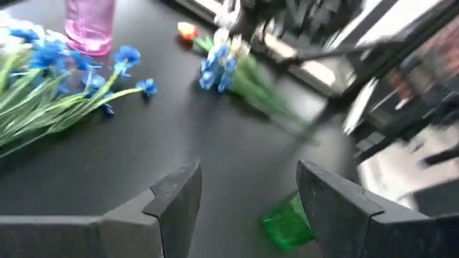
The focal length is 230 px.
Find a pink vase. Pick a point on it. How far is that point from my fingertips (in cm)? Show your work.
Where the fingertips would meet: pixel (252, 171), depth: about 11.0 cm
Pink vase: pixel (90, 13), depth: about 31.8 cm
Ahead = object depth - fingertip depth = 31.8 - 11.0 = 20.8 cm
Right of the fingertips: about -20.5 cm
Down from the fingertips: about -18.2 cm
Straight-line distance = sqrt(ahead^2 + right^2 + down^2) = sqrt(20.8^2 + (-20.5)^2 + (-18.2)^2) = 34.4 cm
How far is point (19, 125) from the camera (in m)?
0.23
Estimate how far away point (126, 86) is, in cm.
35.4
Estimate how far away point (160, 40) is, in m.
0.47
